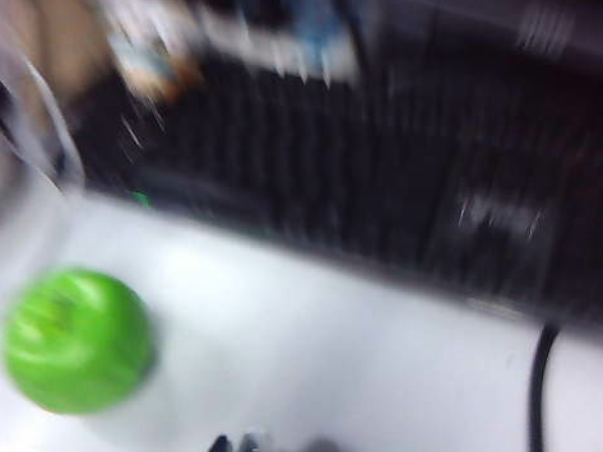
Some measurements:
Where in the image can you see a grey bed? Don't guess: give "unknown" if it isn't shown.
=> unknown
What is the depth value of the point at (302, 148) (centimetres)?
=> The camera is 39.5 cm from the point at (302, 148).
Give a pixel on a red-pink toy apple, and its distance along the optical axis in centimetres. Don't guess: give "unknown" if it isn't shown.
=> unknown
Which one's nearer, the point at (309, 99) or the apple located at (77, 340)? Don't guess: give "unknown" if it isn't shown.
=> The apple located at (77, 340) is in front.
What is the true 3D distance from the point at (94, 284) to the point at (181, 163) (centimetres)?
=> That's roughly 11.9 cm.
